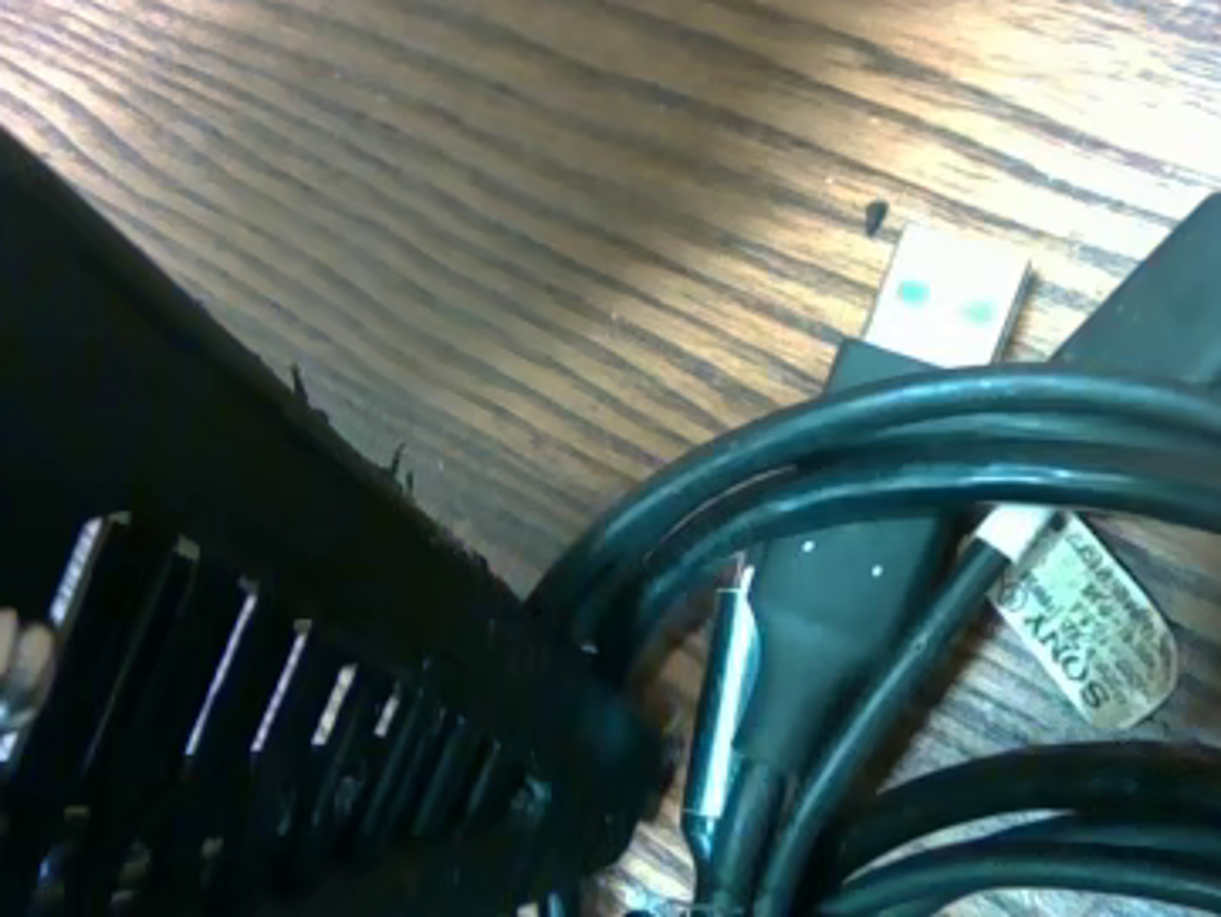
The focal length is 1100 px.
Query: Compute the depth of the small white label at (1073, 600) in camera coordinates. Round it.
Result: 4 in
